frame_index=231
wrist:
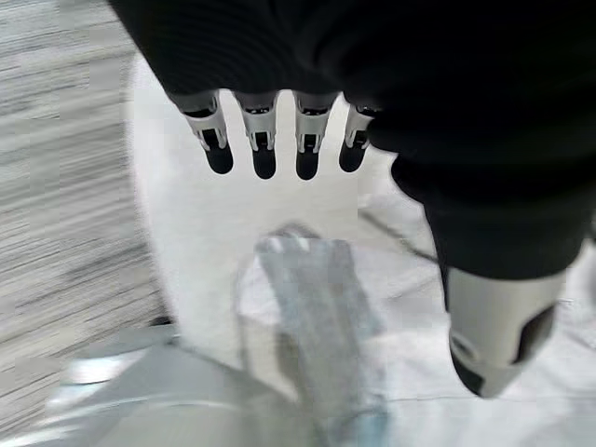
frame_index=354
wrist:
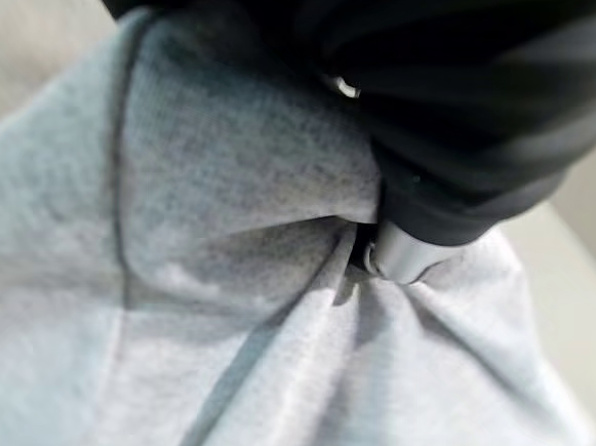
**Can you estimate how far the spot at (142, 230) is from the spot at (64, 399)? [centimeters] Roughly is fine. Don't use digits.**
five centimetres

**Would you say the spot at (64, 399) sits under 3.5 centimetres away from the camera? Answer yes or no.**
no

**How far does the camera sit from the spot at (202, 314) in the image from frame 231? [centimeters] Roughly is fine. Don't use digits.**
twenty-three centimetres

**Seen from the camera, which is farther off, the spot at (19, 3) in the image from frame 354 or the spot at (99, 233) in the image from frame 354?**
the spot at (19, 3) in the image from frame 354

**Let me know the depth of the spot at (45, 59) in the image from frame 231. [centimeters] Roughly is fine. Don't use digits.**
fifty-nine centimetres

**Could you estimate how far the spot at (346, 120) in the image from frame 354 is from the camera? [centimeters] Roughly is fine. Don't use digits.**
seven centimetres

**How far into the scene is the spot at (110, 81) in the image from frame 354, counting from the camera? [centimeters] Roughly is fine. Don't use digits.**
seven centimetres

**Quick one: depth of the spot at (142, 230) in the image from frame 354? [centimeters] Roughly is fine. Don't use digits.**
eight centimetres

